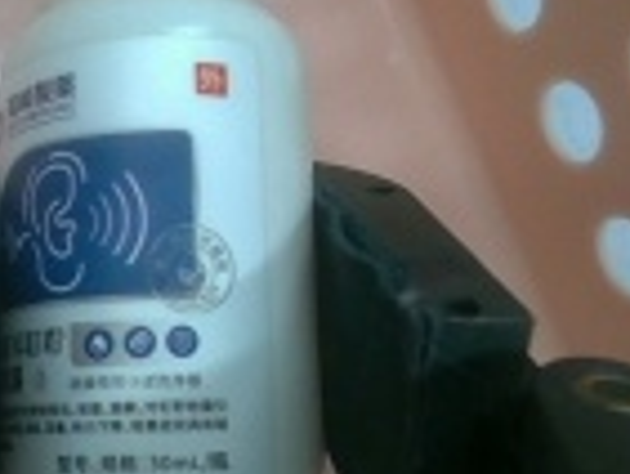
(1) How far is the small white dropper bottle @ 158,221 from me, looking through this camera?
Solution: The depth is 7.7 cm.
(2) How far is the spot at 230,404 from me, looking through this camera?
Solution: The depth is 7.8 cm.
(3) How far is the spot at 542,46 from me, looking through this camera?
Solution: The depth is 10.9 cm.
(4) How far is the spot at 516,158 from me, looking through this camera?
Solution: The depth is 11.9 cm.
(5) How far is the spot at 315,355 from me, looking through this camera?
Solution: The depth is 8.5 cm.
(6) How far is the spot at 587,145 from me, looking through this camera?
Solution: The depth is 10.7 cm.
